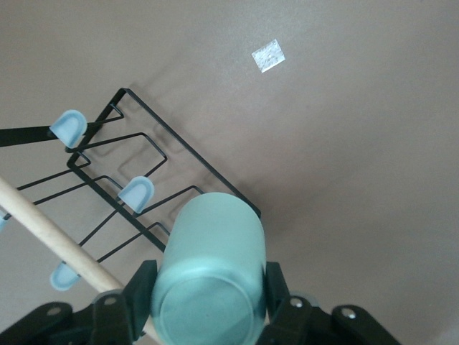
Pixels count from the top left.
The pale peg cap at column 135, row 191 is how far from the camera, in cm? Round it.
20 cm.
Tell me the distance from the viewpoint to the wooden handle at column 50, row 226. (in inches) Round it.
8 in.
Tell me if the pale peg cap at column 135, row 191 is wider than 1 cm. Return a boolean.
True
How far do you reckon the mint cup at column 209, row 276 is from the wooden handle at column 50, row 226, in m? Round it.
0.13 m.
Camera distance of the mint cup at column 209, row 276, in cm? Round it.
13 cm.
